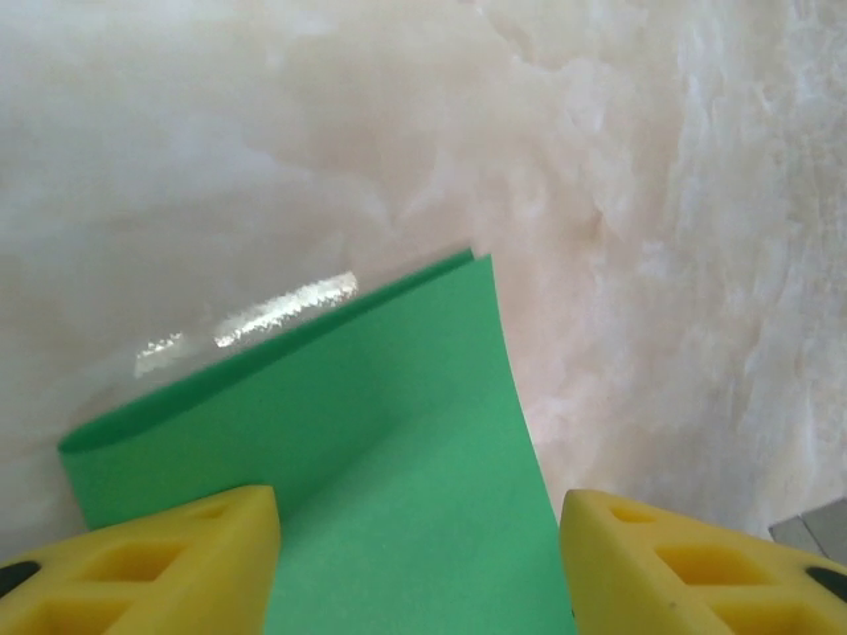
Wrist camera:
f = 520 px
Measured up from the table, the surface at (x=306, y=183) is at 0.000 m.
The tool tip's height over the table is 0.018 m.
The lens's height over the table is 0.094 m.
